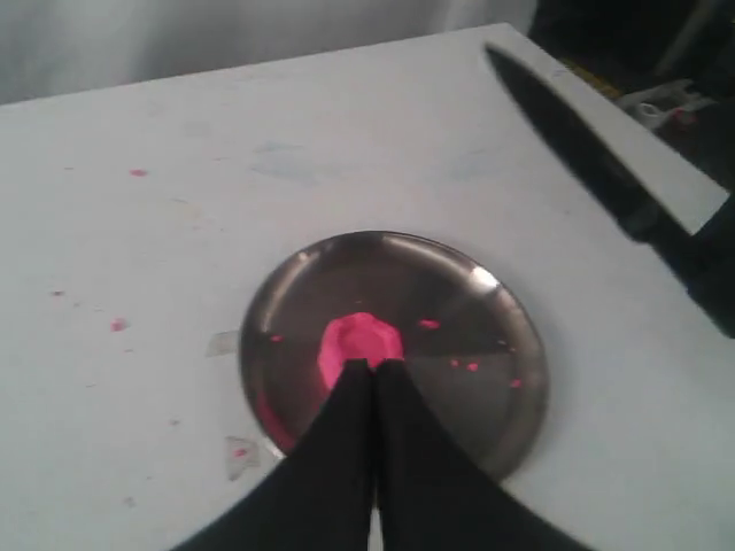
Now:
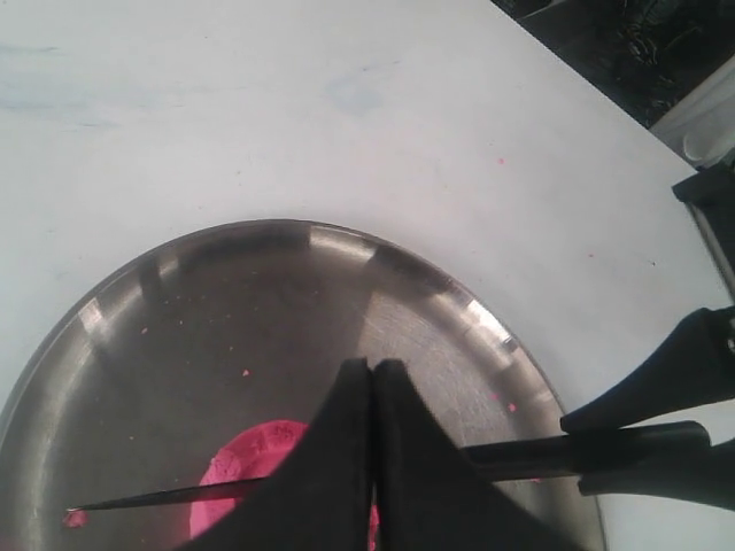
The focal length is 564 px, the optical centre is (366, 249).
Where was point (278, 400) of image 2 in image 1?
[373, 311]
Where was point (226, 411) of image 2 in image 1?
[346, 310]
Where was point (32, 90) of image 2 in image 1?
[282, 160]
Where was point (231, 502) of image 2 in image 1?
[338, 337]
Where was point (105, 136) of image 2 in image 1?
[312, 183]
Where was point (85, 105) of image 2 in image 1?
[305, 167]
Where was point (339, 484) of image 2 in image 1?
on the gripper
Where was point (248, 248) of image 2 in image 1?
[372, 240]
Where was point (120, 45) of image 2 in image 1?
[326, 137]
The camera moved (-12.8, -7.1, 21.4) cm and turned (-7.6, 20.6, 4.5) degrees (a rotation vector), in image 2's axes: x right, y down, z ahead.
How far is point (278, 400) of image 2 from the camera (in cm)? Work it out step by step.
Same point in image 1: (373, 311)
Lens distortion: small
With the camera's turn undone = (373, 311) rotated by (7.6, -20.6, -4.5) degrees = (165, 244)
Disparity in y = 244 - 400 = -156 px
Pixels from centre = 244 - 249 = -5 px
Depth = (focal length * move down - pixels from centre * move ahead) / disparity = (564 * (-7.1) - (-5) * 21.4) / (-156) = (-4004.4 - (-107)) / (-156) = -3897.4 / (-156) = 25.0 cm
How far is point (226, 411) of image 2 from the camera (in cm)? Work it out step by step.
Same point in image 1: (346, 310)
Lens distortion: small
With the camera's turn undone = (346, 310) rotated by (7.6, -20.6, -4.5) degrees = (134, 246)
Disparity in y = 246 - 411 = -165 px
Pixels from centre = 246 - 249 = -3 px
Depth = (focal length * move down - pixels from centre * move ahead) / disparity = (564 * (-7.1) - (-3) * 21.4) / (-165) = (-4004.4 - (-64.2)) / (-165) = -3940.2 / (-165) = 23.9 cm
